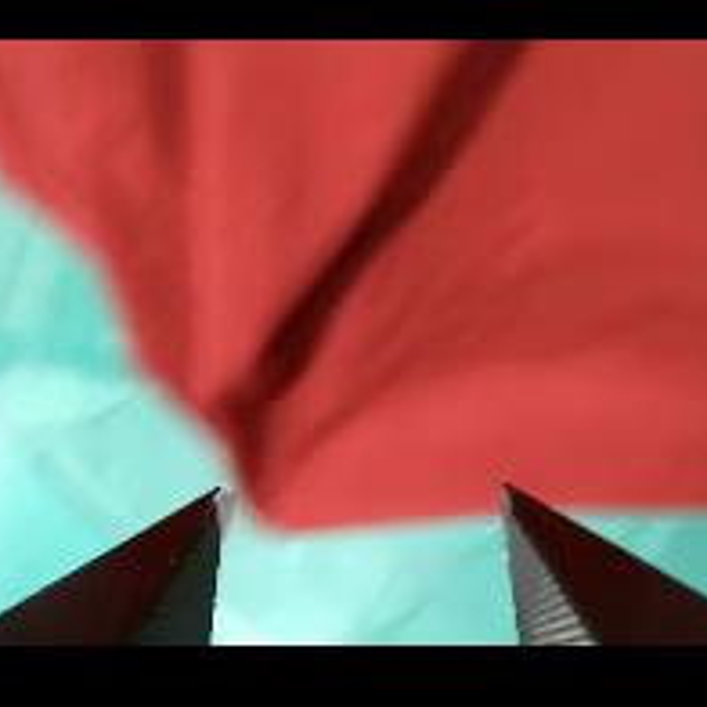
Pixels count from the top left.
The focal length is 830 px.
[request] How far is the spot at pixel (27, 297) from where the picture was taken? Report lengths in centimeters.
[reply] The depth is 43.5 centimeters.
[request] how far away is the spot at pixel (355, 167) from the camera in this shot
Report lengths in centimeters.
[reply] It's 32.9 centimeters away.
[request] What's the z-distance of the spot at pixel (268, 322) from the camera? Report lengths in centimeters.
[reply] The spot at pixel (268, 322) sits about 35.6 centimeters away.
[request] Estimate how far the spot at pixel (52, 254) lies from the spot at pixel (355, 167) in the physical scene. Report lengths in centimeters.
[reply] Roughly 18.4 centimeters in a straight line.
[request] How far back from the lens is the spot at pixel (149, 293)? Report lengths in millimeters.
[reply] Roughly 390 millimeters from the viewpoint.
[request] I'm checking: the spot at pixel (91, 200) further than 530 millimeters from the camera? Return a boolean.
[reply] False
